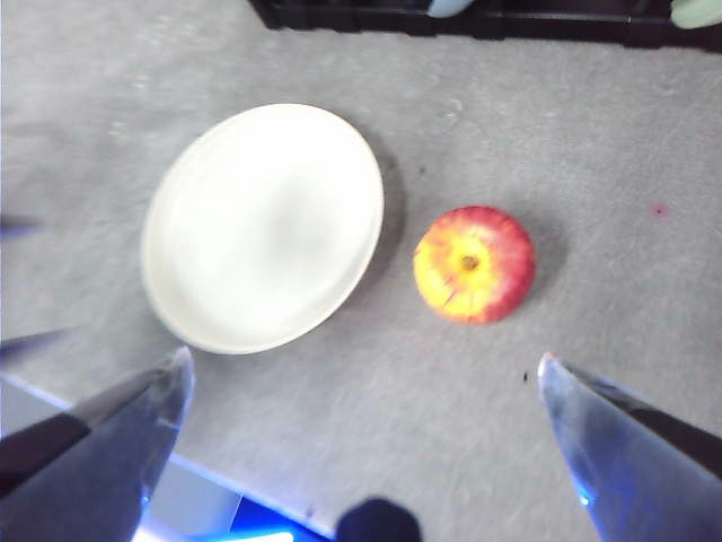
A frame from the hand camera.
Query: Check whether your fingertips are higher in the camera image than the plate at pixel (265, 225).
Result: no
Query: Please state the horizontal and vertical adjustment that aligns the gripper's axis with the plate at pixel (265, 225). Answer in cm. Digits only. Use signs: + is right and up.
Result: -8.4, -4.3
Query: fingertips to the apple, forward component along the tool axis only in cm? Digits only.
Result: 15.4
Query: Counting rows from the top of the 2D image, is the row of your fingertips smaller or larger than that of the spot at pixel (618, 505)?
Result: smaller
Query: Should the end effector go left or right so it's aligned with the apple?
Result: right
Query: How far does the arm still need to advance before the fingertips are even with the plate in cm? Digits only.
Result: 28.1
